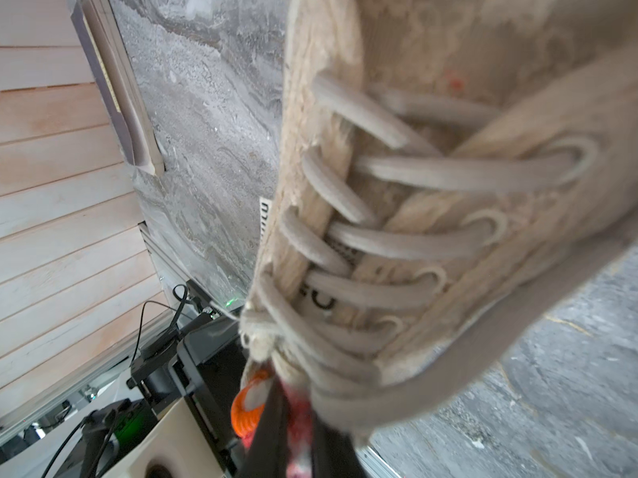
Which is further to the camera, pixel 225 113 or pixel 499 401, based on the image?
pixel 225 113

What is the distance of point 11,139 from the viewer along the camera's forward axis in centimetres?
37.0

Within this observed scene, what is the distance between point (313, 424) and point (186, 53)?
272mm

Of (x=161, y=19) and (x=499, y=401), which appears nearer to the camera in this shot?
(x=499, y=401)

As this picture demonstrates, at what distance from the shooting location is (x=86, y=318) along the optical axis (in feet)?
1.899

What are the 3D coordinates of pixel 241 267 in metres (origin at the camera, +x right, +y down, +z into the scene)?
(-0.099, 0.033, 0.332)

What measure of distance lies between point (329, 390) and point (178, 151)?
325 millimetres

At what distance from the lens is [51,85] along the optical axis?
0.380 metres

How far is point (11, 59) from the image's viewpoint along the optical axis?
0.339m

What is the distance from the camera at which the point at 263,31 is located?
16.5 centimetres

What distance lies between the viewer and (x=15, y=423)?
0.525 metres

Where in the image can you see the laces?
(410, 174)

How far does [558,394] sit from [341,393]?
0.157 meters

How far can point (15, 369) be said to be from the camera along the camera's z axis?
50.5cm

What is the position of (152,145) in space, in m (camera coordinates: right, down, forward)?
(-0.219, -0.114, 0.334)

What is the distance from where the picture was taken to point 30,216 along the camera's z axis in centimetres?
42.6

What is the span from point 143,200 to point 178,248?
0.111 m
